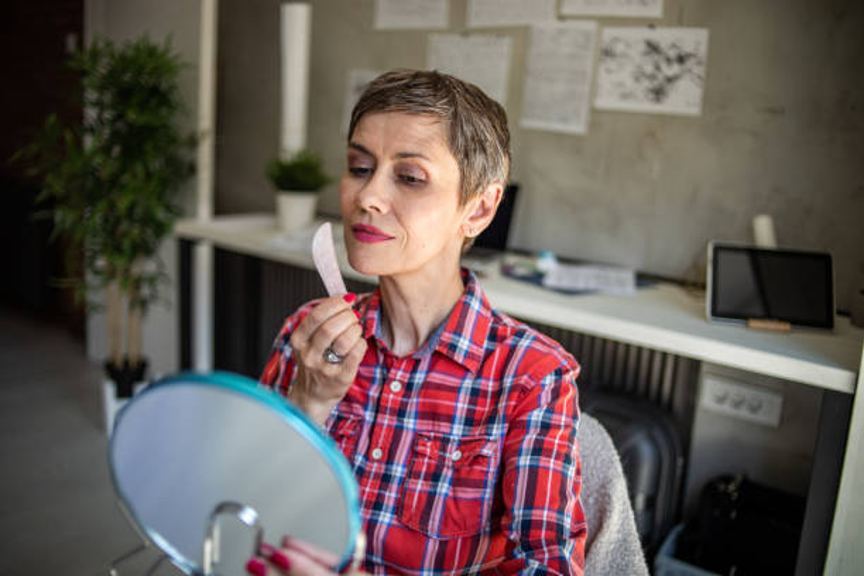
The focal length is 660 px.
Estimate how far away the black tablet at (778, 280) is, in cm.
169.1
